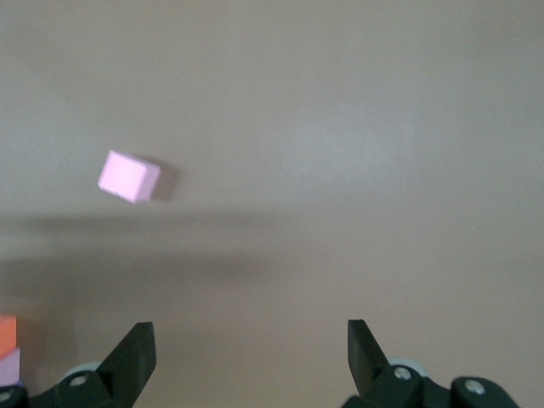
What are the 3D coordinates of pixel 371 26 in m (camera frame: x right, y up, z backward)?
(0.157, 0.290, -0.529)

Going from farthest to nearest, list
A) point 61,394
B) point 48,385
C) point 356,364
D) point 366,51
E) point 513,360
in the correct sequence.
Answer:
point 48,385
point 513,360
point 366,51
point 356,364
point 61,394

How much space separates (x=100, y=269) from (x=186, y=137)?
285 mm

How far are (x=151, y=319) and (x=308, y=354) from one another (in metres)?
0.29

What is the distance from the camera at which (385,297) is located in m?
0.57

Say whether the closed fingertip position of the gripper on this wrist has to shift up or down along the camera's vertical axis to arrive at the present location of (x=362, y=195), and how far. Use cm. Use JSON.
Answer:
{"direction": "up", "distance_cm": 7.6}

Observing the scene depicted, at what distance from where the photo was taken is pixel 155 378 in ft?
1.98

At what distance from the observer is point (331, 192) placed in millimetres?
559

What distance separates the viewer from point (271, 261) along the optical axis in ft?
1.89

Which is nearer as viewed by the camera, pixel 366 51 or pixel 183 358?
pixel 366 51

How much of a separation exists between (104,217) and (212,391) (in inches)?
14.72

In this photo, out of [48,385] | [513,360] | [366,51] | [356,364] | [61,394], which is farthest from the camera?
[48,385]

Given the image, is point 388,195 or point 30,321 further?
point 30,321

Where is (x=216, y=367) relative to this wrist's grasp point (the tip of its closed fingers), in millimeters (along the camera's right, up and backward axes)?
(-95, -237, -434)

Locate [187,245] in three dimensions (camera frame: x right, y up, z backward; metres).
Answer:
(-0.153, -0.070, -0.579)

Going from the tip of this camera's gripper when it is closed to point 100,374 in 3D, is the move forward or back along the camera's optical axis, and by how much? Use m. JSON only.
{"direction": "back", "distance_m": 0.053}

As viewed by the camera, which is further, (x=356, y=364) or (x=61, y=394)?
(x=356, y=364)

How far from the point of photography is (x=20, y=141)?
0.57m

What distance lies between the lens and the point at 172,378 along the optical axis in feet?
1.98

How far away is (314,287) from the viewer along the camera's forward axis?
1.889ft

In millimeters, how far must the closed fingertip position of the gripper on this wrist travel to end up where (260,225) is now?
407

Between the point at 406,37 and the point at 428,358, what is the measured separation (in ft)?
1.80

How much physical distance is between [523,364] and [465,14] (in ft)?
1.97

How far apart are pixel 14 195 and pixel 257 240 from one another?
444 mm

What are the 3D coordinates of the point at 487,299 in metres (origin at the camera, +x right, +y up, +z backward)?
(0.369, -0.163, -0.564)

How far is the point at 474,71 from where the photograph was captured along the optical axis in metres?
0.53

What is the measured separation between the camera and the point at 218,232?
22.61 inches
